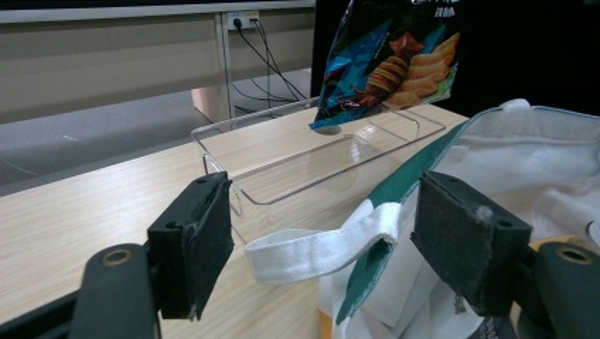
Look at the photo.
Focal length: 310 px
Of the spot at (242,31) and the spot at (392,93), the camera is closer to the spot at (392,93).
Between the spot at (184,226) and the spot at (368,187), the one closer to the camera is the spot at (184,226).
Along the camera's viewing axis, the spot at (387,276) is 25 cm out.
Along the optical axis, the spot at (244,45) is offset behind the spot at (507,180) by 126 cm.
